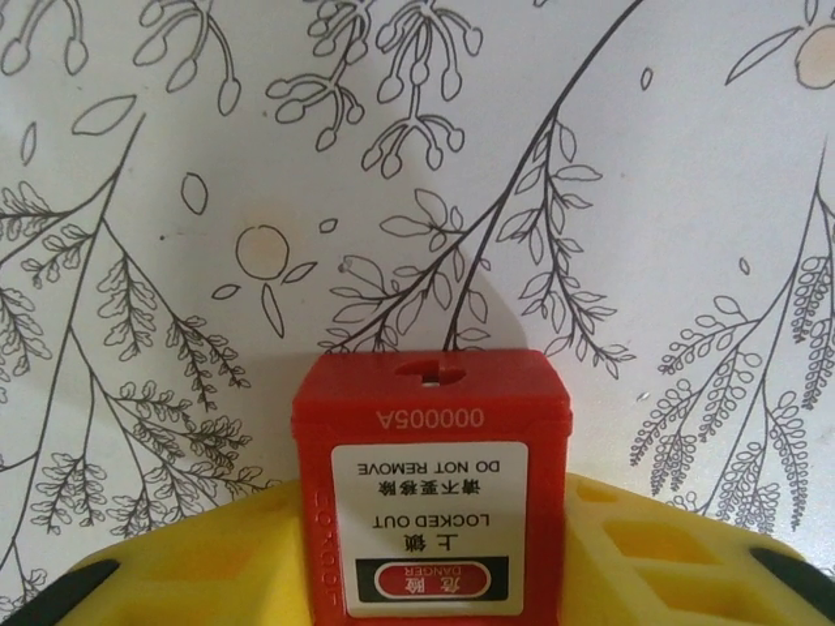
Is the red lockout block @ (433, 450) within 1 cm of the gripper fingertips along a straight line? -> Nope
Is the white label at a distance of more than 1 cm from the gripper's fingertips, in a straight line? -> Yep
